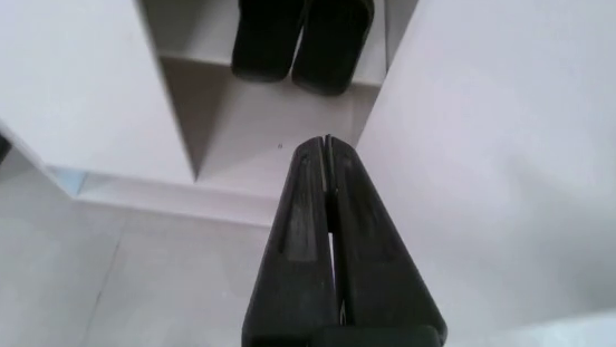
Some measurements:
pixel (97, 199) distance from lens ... 0.80 m
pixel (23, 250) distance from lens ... 0.75 m
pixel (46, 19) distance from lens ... 0.35 m
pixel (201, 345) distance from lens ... 0.70 m
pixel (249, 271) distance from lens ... 0.77 m
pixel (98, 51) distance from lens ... 0.38 m
